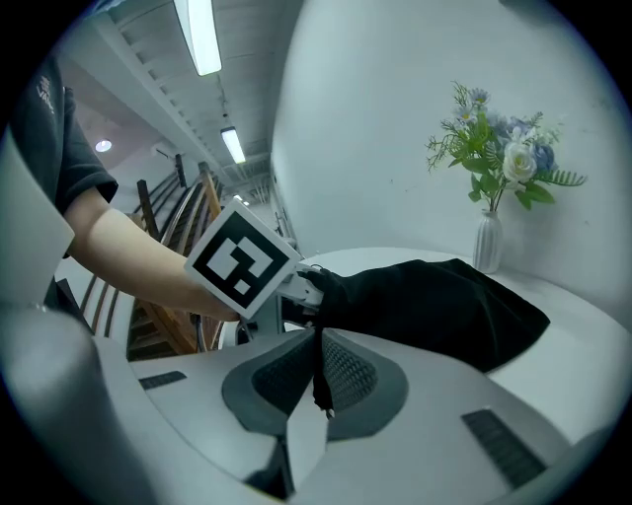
Of point [271, 126] and point [349, 252], which sits deeper in the scene?
[A] point [271, 126] [B] point [349, 252]
A
Less than 20 cm from the camera: is that where point [247, 237] is?
[A] No [B] Yes
B
Need the closer of point [407, 178] and point [217, 283] to the camera.
[A] point [217, 283] [B] point [407, 178]
A
From where this photo was taken, how far away is point [350, 244]?
[A] 55.5 cm [B] 20.6 cm [C] 91.2 cm [D] 33.8 cm
C
